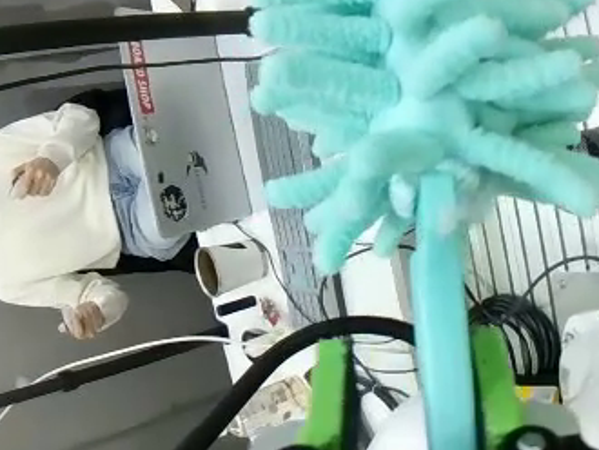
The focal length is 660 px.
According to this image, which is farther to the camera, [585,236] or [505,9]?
[585,236]

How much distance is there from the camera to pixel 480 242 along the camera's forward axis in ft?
2.718

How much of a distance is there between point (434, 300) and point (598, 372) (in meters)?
0.538

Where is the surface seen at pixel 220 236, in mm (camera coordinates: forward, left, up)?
(1173, 142, -22)

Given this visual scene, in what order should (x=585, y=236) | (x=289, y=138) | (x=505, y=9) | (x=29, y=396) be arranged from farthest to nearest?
1. (x=29, y=396)
2. (x=289, y=138)
3. (x=585, y=236)
4. (x=505, y=9)

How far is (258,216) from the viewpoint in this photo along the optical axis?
3.492 ft

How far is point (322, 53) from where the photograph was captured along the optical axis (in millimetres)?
122

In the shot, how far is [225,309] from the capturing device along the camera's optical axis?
111.3 cm

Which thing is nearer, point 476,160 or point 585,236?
point 476,160

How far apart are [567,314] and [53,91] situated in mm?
2273

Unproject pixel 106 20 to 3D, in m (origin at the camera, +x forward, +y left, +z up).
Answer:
(0.408, 0.131, 0.132)

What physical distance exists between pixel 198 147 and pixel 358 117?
35.41 inches

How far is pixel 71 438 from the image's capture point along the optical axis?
91.00 inches

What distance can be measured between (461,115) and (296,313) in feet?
3.053

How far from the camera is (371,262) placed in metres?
0.852

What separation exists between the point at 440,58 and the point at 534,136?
2.5 cm

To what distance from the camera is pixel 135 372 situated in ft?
8.139

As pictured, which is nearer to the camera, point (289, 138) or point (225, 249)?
point (289, 138)

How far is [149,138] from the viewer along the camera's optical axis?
3.039ft

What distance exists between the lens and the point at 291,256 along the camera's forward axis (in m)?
1.001

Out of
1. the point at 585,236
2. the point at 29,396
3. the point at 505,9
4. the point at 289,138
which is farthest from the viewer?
the point at 29,396

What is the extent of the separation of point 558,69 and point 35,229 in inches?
65.08

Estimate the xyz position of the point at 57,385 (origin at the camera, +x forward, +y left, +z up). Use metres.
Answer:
(1.124, 0.447, -0.294)
